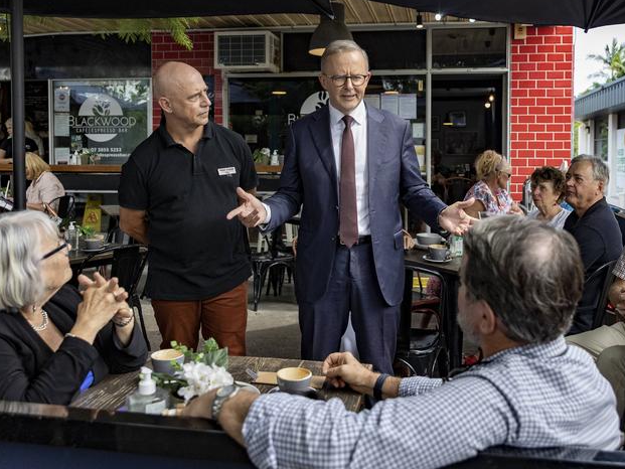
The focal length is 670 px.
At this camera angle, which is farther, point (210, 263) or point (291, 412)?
point (210, 263)

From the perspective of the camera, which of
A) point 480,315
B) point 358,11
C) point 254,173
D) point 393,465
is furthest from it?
point 358,11

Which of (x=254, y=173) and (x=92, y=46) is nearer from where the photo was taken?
(x=254, y=173)

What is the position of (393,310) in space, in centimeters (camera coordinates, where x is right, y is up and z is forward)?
(36, -34, 300)

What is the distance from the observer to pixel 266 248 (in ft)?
26.9

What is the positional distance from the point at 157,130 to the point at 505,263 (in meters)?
2.27

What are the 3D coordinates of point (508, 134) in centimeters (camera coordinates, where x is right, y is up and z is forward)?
(257, 131, 868)

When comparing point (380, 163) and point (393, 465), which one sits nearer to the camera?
point (393, 465)

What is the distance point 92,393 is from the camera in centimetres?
192

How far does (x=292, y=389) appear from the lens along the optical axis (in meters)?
1.82

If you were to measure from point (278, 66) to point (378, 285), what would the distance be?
271 inches

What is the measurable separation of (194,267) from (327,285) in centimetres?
62

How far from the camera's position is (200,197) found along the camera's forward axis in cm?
306

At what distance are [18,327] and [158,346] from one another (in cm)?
362

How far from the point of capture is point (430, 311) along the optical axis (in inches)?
182

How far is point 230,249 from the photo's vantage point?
123 inches

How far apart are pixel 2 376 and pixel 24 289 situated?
255mm

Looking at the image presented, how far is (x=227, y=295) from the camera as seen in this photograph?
3149mm

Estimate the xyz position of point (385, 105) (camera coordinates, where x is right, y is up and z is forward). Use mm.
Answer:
(1007, 1773, 9116)

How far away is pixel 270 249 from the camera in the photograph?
6746mm

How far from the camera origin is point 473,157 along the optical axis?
39.9 ft

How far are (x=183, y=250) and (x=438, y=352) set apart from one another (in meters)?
1.62

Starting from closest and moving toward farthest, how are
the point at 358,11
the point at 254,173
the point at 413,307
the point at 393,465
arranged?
the point at 393,465 → the point at 254,173 → the point at 413,307 → the point at 358,11
